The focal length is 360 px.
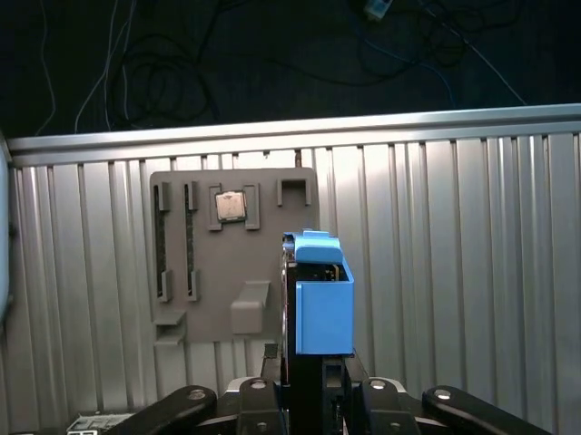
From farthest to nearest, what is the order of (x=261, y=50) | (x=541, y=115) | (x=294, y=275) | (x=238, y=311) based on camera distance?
(x=261, y=50)
(x=541, y=115)
(x=238, y=311)
(x=294, y=275)

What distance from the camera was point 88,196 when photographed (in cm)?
45.6

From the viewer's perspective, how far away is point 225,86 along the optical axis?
126.5cm

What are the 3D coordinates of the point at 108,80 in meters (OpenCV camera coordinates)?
(-0.653, -0.511, 1.276)

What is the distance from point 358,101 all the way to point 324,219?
93.9cm

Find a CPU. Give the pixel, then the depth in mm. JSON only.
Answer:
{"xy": [229, 207], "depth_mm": 438}

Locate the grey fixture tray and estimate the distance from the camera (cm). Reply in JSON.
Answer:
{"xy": [264, 194], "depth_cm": 45.0}

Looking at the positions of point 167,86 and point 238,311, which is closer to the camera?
point 238,311

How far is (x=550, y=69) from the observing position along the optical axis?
128.7cm

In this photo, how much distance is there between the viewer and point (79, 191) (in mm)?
456

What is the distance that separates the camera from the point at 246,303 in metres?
0.318

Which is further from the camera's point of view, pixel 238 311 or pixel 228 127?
pixel 228 127

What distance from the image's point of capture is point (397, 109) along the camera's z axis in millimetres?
1279

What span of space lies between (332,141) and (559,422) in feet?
1.557

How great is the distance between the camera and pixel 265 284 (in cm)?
45.1

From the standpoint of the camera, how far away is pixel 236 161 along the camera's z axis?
0.461 m

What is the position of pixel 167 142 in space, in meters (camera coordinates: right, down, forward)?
(-0.157, -0.102, 0.458)

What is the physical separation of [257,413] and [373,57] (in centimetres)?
136.9

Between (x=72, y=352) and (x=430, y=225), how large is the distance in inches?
19.47
